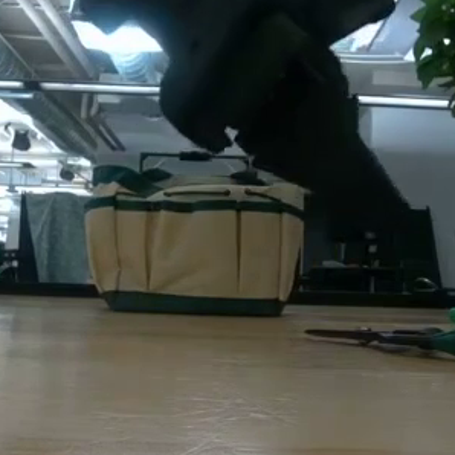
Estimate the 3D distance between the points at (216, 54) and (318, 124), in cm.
7.2
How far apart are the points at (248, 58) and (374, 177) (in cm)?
9.1
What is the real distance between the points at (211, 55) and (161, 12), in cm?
9.7
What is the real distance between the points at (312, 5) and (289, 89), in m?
0.052
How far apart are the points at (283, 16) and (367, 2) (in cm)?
9.6
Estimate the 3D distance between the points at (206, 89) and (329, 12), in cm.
9.5
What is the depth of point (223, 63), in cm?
18.8
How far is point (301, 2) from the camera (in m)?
0.241
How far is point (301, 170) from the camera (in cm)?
24.1
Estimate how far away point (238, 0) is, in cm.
25.7
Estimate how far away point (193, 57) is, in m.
0.266
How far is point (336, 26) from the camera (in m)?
0.269
